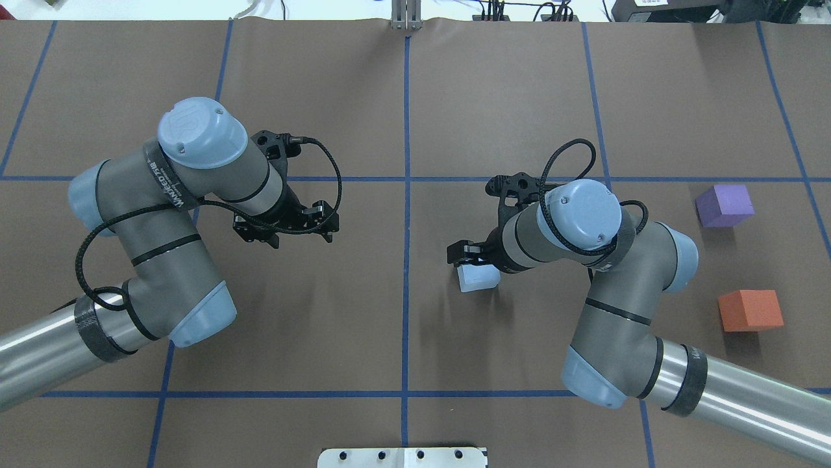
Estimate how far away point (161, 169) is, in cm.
47.3
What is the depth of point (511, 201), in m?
0.89
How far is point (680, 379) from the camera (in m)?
0.49
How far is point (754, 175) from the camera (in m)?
0.91
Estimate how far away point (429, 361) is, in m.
0.78
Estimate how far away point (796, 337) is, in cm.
79.9
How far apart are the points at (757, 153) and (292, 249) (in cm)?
95.5
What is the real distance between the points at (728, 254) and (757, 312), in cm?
13.9
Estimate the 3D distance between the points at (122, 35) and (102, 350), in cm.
85.6
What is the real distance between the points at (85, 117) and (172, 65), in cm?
20.3
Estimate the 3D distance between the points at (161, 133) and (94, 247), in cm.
51.8
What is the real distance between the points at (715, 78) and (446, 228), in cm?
69.0
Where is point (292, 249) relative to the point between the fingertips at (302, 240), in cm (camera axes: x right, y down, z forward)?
-4.2, 1.9, 9.0
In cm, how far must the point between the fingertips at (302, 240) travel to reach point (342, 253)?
10.7
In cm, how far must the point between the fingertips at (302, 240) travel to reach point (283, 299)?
13.2
